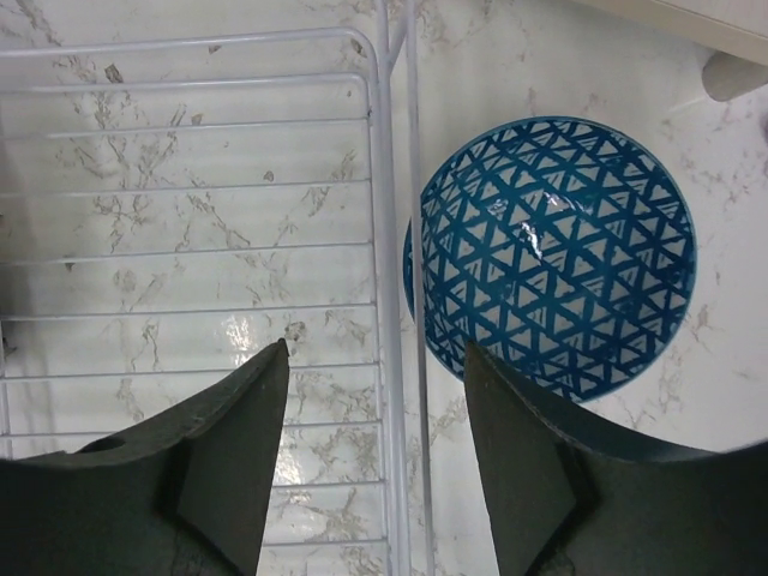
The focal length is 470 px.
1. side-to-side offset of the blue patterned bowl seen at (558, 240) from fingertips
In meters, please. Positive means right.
0.090
